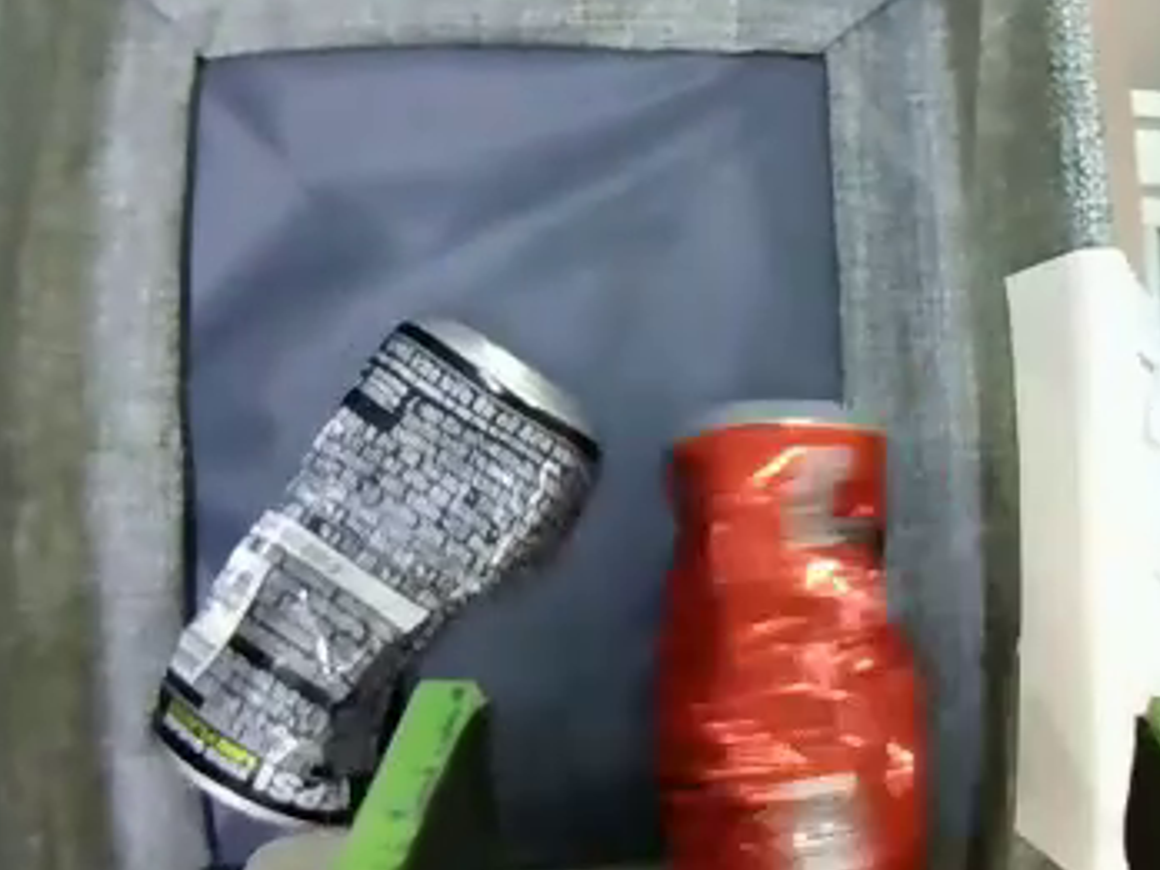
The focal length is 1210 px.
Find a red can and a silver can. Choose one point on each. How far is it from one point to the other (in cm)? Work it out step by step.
Red can: at (788, 685), depth ≈ 24.0 cm
Silver can: at (448, 475), depth ≈ 24.9 cm
Difference in the image plane ≈ 8.2 cm
Depth difference = 24.9 - 24.0 = 0.9 cm
Distance = sqrt(difference in the image plane^2 + depth difference^2) = sqrt(8.2^2 + 0.9^2) = 8.2 cm
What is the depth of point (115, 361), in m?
0.26
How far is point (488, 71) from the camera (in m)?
0.29
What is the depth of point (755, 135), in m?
0.30
